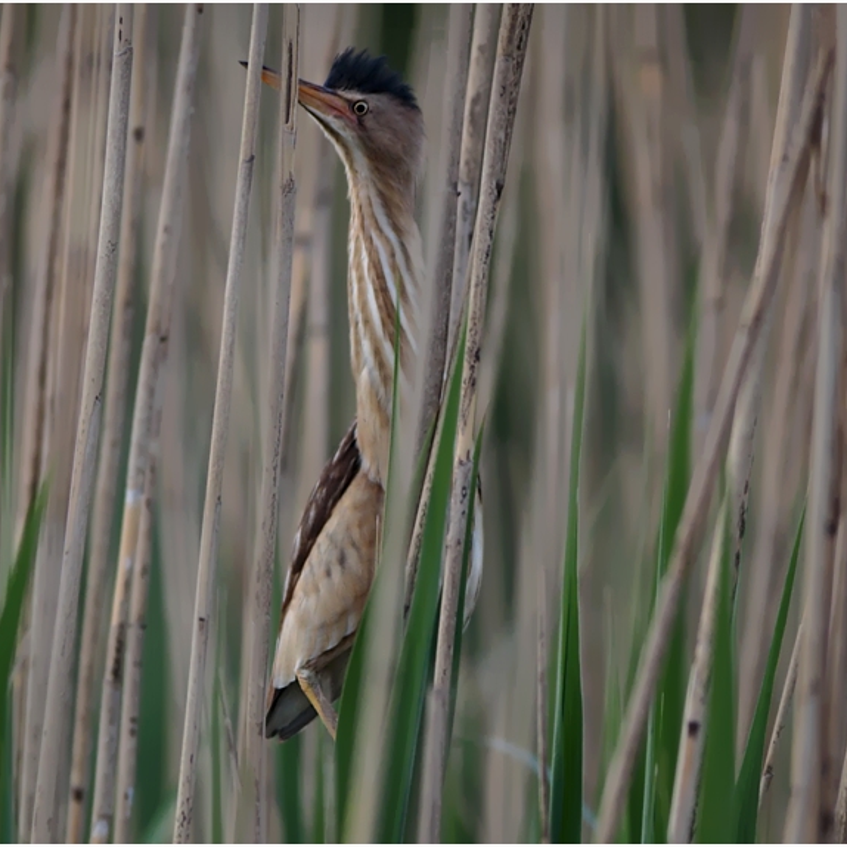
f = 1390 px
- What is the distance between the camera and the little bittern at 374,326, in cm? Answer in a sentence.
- From where the picture was taken, the little bittern at 374,326 is about 75.3 cm away.
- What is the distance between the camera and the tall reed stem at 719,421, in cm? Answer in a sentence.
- From where the picture was taken, the tall reed stem at 719,421 is about 58.3 cm away.
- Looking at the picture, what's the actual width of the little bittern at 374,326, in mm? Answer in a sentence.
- Width-wise, the little bittern at 374,326 comes in at 92 mm.
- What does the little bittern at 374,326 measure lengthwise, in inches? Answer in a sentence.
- Judging from the image, the little bittern at 374,326 is about 14.5 in long.
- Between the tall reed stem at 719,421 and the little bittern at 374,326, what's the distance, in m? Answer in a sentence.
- As the crow flies, the tall reed stem at 719,421 to the little bittern at 374,326 is 0.225 m.
